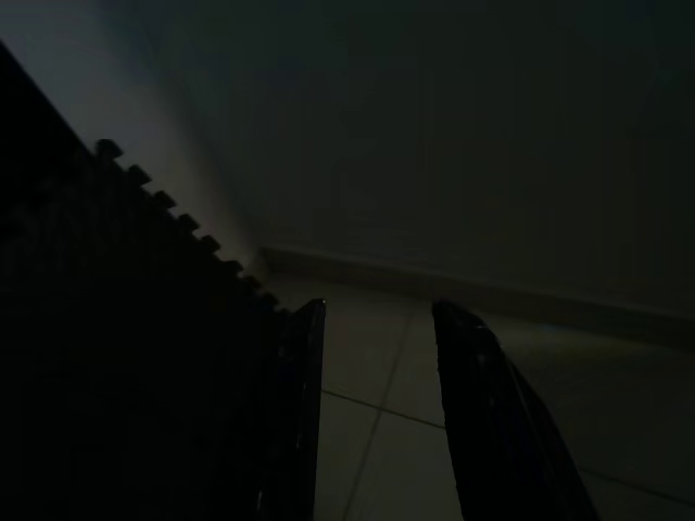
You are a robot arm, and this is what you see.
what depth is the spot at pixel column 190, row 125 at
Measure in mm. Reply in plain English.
Maybe 782 mm.
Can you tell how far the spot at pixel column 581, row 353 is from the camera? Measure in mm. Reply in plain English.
Roughly 830 mm.
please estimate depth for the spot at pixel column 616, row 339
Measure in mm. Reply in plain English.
Close to 834 mm.
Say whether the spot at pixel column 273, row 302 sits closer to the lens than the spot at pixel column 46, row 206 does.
No.
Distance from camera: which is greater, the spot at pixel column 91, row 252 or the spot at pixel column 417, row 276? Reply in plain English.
Farther: the spot at pixel column 417, row 276
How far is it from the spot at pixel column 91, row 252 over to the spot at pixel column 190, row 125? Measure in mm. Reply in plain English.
My estimate is 308 mm.
